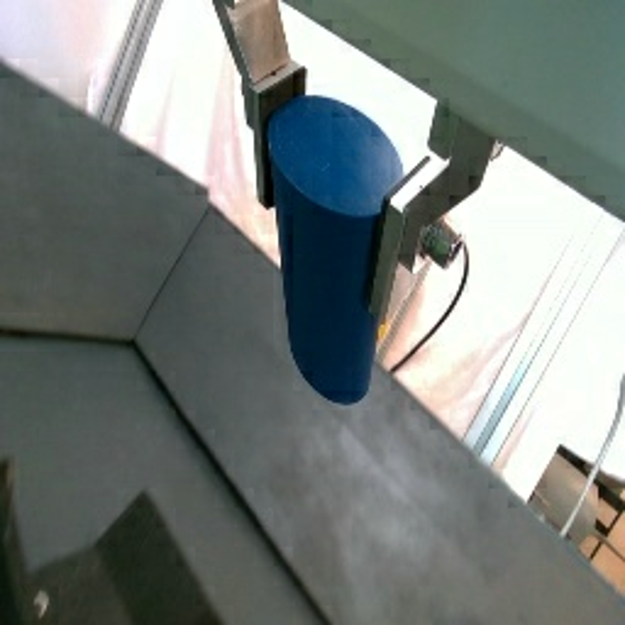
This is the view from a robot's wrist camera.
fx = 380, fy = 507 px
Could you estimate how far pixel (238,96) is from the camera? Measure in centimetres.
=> 73.0cm
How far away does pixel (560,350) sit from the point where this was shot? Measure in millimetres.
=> 445mm
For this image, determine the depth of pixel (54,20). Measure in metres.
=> 0.841m
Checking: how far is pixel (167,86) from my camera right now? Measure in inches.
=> 32.9in
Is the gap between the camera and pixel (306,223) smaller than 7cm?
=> Nope
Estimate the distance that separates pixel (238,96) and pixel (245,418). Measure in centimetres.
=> 50.8cm
